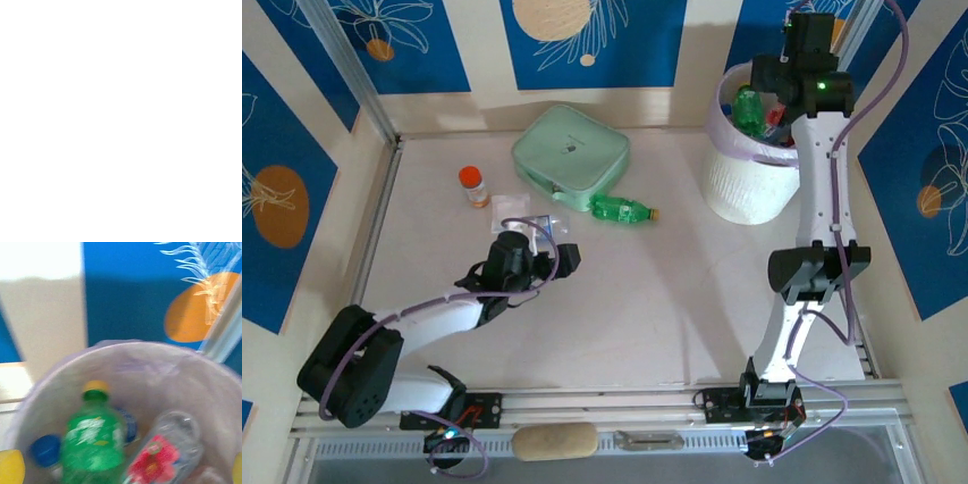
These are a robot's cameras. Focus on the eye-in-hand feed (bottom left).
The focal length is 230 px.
Prompt: Is the target, the liner located at <185, 381>, left or right of where the fingers are?
Response: right

Prompt: How much approach distance remains between the fingertips and the liner located at <185, 381>?
Response: 20.6 cm

